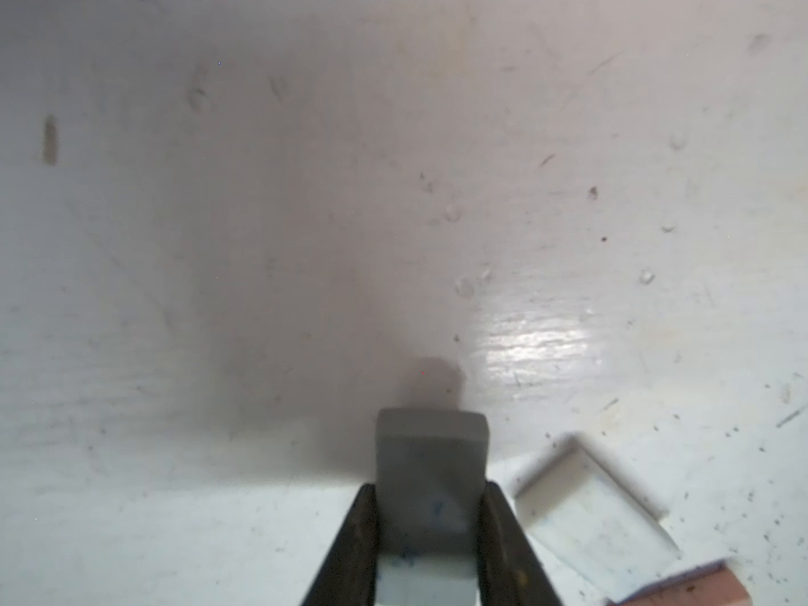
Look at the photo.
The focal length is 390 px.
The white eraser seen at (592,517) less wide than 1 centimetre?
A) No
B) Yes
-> A)
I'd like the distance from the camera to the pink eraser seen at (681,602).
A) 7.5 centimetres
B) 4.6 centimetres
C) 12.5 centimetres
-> C)
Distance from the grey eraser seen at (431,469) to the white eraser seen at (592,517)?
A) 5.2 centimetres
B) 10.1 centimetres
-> A)
